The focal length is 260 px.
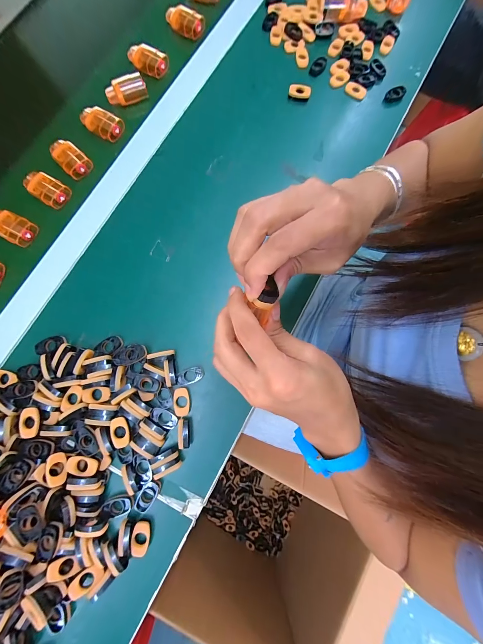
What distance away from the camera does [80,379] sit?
0.307m

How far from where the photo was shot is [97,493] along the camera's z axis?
285mm

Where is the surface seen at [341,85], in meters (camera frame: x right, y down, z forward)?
(0.158, -0.373, 0.407)

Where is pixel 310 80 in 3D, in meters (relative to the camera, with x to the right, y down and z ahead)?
(0.108, -0.380, 0.405)

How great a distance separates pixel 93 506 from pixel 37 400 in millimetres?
136

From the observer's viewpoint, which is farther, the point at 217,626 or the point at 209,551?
the point at 209,551

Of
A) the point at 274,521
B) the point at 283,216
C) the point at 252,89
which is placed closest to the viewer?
the point at 283,216

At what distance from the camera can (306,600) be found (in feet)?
2.613

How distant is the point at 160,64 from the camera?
39.8 cm

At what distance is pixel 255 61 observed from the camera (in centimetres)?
40.4

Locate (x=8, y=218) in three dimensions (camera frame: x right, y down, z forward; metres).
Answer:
(-0.313, -0.139, 0.346)

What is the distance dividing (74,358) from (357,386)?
31.7 centimetres

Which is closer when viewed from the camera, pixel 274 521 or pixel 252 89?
pixel 252 89

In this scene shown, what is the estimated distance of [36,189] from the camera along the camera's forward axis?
355 millimetres

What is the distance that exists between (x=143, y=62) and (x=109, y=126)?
124mm

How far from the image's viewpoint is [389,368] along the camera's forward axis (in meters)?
0.216

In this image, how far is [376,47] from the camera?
426 millimetres

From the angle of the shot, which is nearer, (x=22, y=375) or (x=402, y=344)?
(x=402, y=344)

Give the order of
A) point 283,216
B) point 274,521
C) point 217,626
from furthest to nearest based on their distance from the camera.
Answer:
point 274,521
point 217,626
point 283,216

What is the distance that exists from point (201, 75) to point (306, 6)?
0.209 meters

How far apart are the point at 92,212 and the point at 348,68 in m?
0.456

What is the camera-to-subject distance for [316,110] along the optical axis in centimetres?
40.8

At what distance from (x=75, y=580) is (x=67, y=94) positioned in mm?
931
